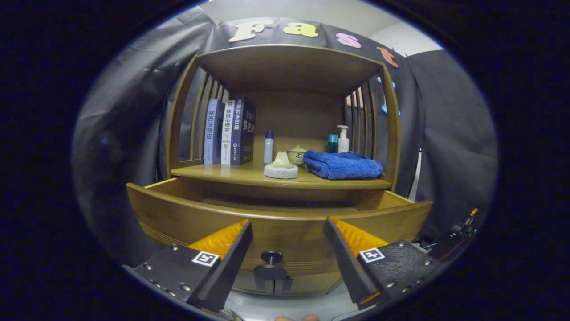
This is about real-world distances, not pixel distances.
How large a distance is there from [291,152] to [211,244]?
1.455ft

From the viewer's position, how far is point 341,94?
21.82 inches

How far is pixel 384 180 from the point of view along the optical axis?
1.016 ft

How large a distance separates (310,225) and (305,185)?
129 mm

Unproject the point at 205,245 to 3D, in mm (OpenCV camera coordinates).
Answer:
(-63, 69, 81)

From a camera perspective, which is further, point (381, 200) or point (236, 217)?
point (381, 200)

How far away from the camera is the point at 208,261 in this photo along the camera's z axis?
57 mm

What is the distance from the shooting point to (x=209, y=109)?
40.6cm

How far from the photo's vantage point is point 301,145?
0.622 metres

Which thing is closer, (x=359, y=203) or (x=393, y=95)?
(x=393, y=95)

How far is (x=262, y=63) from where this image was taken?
0.346 m

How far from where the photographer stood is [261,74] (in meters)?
0.421

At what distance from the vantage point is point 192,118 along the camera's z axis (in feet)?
1.808

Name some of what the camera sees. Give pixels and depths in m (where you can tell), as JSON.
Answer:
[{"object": "countertop", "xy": [249, 174]}, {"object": "blue towel", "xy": [341, 165], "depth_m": 0.298}, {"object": "white bottle", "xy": [268, 147], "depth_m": 0.516}, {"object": "drawer", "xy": [276, 223], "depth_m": 0.152}, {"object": "dark knob", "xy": [270, 257]}, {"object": "lidded cup", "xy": [296, 155], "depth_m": 0.505}]

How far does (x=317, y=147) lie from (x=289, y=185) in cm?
39.5

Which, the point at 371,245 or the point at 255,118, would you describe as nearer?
the point at 371,245

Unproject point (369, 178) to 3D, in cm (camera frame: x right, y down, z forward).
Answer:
(19.7, 3.4, 31.7)

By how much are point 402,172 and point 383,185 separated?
69.4cm
